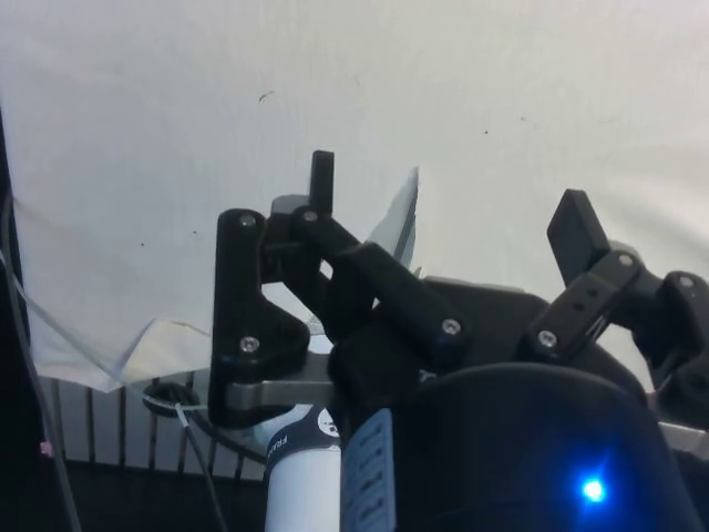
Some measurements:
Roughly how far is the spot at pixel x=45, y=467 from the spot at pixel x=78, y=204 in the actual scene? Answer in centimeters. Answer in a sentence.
The real-world distance between the spot at pixel x=45, y=467 and the spot at pixel x=78, y=204 is approximately 46.3 cm.
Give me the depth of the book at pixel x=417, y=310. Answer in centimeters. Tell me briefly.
I don't see any book in this image.
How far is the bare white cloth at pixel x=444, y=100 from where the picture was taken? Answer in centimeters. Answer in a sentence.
In this image, the depth of the bare white cloth at pixel x=444, y=100 is roughly 58.9 cm.
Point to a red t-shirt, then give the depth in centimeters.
I can't spot any red t-shirt.
